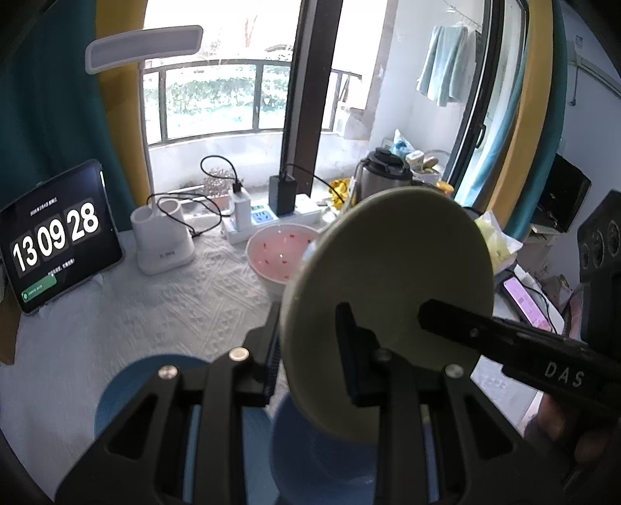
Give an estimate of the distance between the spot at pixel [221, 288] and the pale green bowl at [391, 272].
10.0 inches
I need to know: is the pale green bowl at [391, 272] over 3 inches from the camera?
yep
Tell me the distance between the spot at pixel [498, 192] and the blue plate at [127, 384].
49.6 inches
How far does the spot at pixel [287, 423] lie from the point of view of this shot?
5.6 inches
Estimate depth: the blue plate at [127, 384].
6.3 inches
